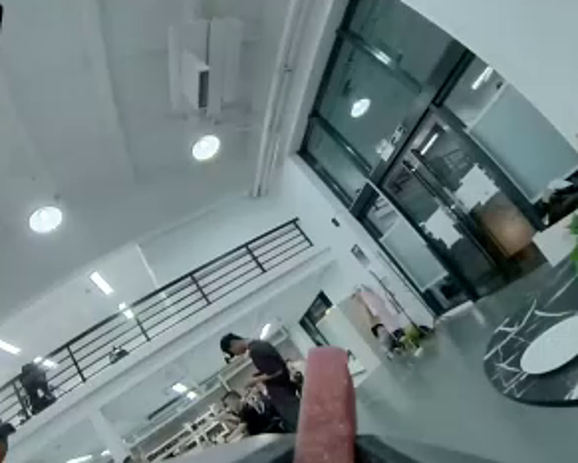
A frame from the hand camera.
camera proximity the meat at (324,450) vs the plate at (555,346): The meat.
distance the meat at (324,450) to point (366,328): 5.4 meters.
point (235,299) depth estimate: 5.0 meters.
point (435,177) camera depth: 4.1 meters.
dist point (90,356) to point (374,78): 6.3 meters.
point (378,247) depth: 5.2 meters.
depth of point (90,356): 4.3 meters.
